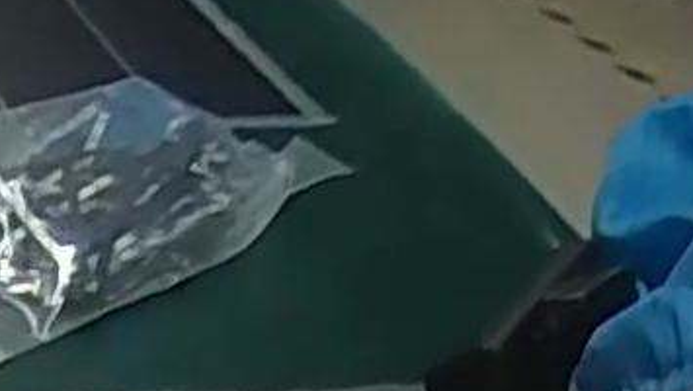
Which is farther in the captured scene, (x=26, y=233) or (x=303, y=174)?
(x=303, y=174)

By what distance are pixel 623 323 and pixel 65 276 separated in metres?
0.159

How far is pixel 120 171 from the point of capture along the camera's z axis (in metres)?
0.453

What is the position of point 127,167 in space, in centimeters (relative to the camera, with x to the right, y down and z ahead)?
(-7.4, -1.0, 45.8)

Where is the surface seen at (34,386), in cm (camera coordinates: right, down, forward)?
(-8.5, 5.2, 36.4)

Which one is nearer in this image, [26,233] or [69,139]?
[26,233]

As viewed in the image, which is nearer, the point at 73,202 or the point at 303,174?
the point at 73,202

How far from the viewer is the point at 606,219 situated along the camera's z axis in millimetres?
427

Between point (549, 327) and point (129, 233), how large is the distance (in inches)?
5.34

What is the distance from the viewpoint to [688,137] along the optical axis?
1.425 feet

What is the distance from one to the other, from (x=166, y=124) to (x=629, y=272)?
18.8 centimetres

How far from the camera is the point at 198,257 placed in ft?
1.408

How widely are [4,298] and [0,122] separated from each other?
11.5cm

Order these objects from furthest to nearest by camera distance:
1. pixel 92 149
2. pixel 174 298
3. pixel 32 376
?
1. pixel 92 149
2. pixel 174 298
3. pixel 32 376

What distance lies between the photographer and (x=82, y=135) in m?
0.472

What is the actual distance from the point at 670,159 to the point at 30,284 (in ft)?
0.662

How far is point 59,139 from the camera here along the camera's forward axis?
470 mm

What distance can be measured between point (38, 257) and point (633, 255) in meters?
0.176

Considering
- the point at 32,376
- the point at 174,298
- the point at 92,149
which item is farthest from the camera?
the point at 92,149

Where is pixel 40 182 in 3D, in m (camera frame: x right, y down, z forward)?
(-0.099, -0.004, 0.433)

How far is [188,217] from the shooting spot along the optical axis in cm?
44.5

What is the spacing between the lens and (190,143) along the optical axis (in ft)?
1.620

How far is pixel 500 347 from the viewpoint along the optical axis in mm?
374
